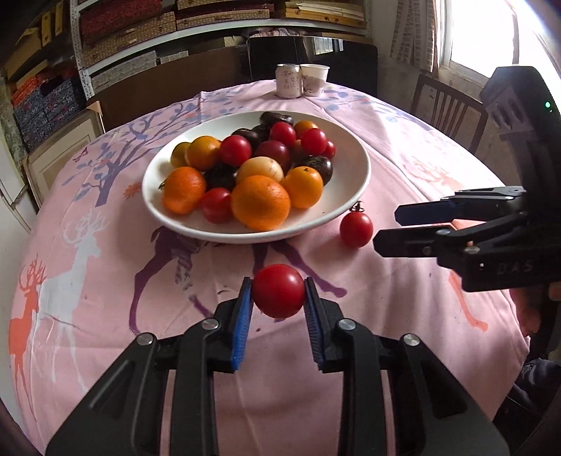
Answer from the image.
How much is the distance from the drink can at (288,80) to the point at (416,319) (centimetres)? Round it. about 53 centimetres
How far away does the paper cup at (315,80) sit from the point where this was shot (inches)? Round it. about 17 inches
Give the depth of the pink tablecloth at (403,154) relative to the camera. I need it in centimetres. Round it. about 28 centimetres
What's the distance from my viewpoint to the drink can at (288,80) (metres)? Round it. about 0.43 metres
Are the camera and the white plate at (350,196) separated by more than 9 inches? no
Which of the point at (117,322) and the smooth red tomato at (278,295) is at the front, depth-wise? the smooth red tomato at (278,295)
